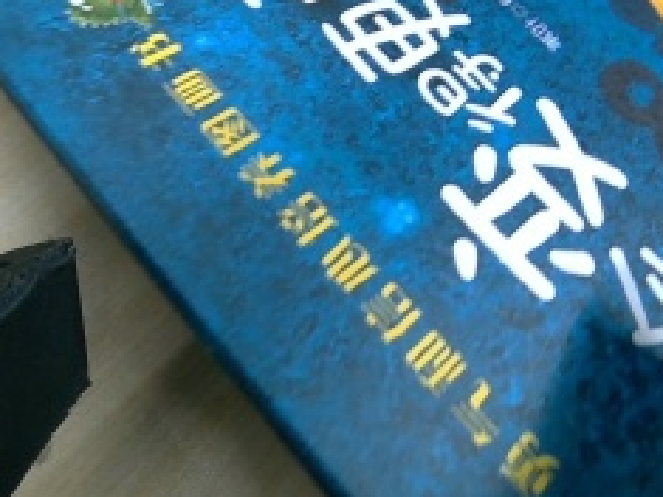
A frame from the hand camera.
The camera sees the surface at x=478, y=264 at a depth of 3.7 inches.
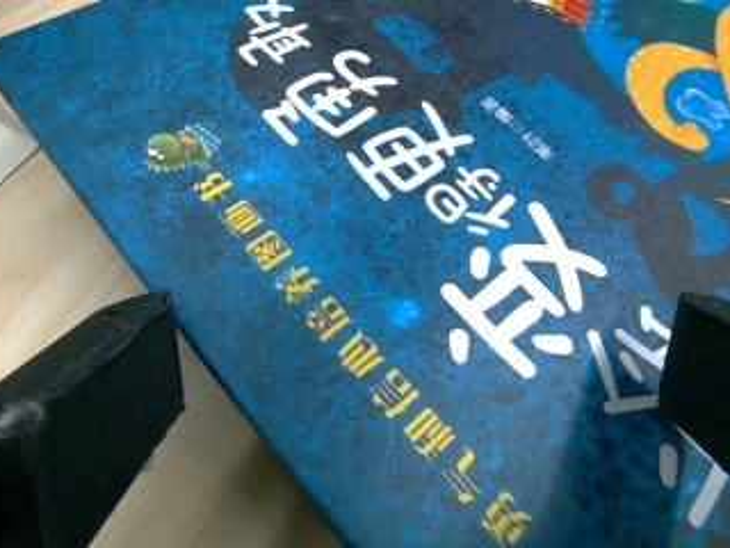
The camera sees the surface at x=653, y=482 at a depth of 3.2 inches.
